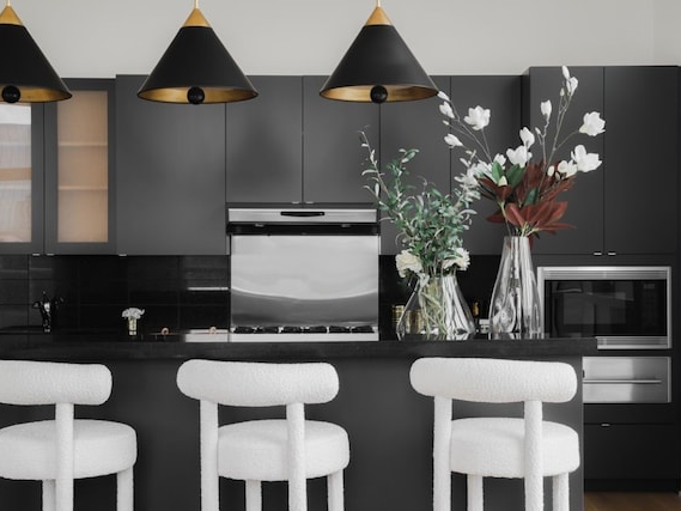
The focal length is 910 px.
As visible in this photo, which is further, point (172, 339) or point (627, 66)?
point (627, 66)

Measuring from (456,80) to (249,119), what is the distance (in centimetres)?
119

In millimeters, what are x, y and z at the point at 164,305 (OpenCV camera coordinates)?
(-1081, 309, 5631)

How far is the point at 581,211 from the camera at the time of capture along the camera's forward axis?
497 cm

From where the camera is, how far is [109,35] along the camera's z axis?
219 inches

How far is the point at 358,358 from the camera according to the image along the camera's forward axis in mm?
3078

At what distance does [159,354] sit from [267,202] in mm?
2336

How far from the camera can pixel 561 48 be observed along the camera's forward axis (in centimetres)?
555

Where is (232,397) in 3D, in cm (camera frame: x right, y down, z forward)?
(-31, 41, 262)

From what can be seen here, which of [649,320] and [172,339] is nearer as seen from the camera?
[172,339]

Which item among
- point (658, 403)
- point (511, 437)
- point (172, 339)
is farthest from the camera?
point (658, 403)

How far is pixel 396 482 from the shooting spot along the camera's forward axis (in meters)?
3.14

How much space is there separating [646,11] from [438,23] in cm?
127

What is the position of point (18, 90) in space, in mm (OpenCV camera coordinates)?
(-1174, -602, 3346)

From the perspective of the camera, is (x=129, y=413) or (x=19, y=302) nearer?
(x=129, y=413)

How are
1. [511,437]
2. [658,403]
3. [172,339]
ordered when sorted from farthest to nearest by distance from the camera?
1. [658,403]
2. [172,339]
3. [511,437]

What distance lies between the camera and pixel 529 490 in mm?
2568

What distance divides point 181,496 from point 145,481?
13cm

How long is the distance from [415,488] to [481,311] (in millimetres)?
2475

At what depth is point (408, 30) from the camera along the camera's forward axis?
5583 millimetres

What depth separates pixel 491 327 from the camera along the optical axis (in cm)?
320

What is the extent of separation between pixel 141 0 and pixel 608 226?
3.07 m

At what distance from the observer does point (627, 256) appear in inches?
195
